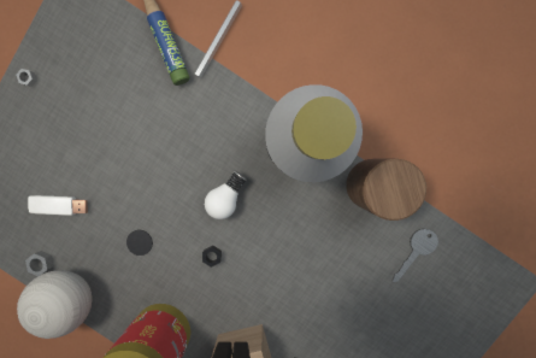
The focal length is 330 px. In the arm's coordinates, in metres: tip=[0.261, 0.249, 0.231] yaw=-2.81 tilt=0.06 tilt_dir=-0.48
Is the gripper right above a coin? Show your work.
Coin: pixel (139, 242)
Going straight down, the gripper lands at: (252, 244)
Gap right in the picture ≈ -0.105 m
Gap up in the picture ≈ 0.002 m
Picture right, in the arm's axes = (cos(yaw), sin(yaw)) = (cos(-2.81), sin(-2.81)) = (-0.946, -0.326)
Picture up, in the arm's axes = (-sin(yaw), cos(yaw)) = (0.326, -0.946)
Move = gap right · picture right + gap up · picture up = -0.105 · (-0.946, -0.326) + 0.002 · (0.326, -0.946) = (0.100, 0.032) m
Goal = tip + move = (0.261, 0.249) + (0.100, 0.032) = (0.361, 0.281) m
Length of the move = √(0.100² + 0.032²) = 0.105 m
Lined up (within 0.02 m)? 0.105 ≥ 0.02, so no
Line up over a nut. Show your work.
Nut: pixel (207, 259)
Going straight down, the gripper lands at: (252, 244)
Gap right in the picture ≈ -0.040 m
Gap up in the picture ≈ -0.013 m
Picture right, in the arm's axes = (cos(yaw), sin(yaw)) = (cos(-2.81), sin(-2.81)) = (-0.946, -0.326)
Picture up, in the arm's axes = (-sin(yaw), cos(yaw)) = (0.326, -0.946)
Move = gap right · picture right + gap up · picture up = -0.040 · (-0.946, -0.326) + (-0.013) · (0.326, -0.946) = (0.034, 0.025) m
Goal = tip + move = (0.261, 0.249) + (0.034, 0.025) = (0.295, 0.274) m
Length of the move = √(0.034² + 0.025²) = 0.042 m
Lined up to begin with (within 0.02 m)? 0.042 ≥ 0.02, so no
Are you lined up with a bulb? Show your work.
Bulb: pixel (224, 197)
Going straight down, the gripper lands at: (252, 244)
Gap right in the picture ≈ -0.021 m
Gap up in the picture ≈ 0.047 m
Picture right, in the arm's axes = (cos(yaw), sin(yaw)) = (cos(-2.81), sin(-2.81)) = (-0.946, -0.326)
Picture up, in the arm's axes = (-sin(yaw), cos(yaw)) = (0.326, -0.946)
Move = gap right · picture right + gap up · picture up = -0.021 · (-0.946, -0.326) + 0.047 · (0.326, -0.946) = (0.035, -0.038) m
Goal = tip + move = (0.261, 0.249) + (0.035, -0.038) = (0.296, 0.211) m
Length of the move = √(0.035² + (-0.038)²) = 0.052 m
Lined up (within 0.02 m)? 0.052 ≥ 0.02, so no
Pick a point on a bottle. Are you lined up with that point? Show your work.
Bottle: pixel (313, 133)
Going straight down, the gripper lands at: (252, 244)
Gap right in the picture ≈ 0.037 m
Gap up in the picture ≈ 0.090 m
Picture right, in the arm's axes = (cos(yaw), sin(yaw)) = (cos(-2.81), sin(-2.81)) = (-0.946, -0.326)
Picture up, in the arm's axes = (-sin(yaw), cos(yaw)) = (0.326, -0.946)
Move = gap right · picture right + gap up · picture up = 0.037 · (-0.946, -0.326) + 0.090 · (0.326, -0.946) = (-0.006, -0.097) m
Goal = tip + move = (0.261, 0.249) + (-0.006, -0.097) = (0.255, 0.152) m
Length of the move = √((-0.006)² + (-0.097)²) = 0.097 m
Lined up (within 0.02 m)? 0.097 ≥ 0.02, so no
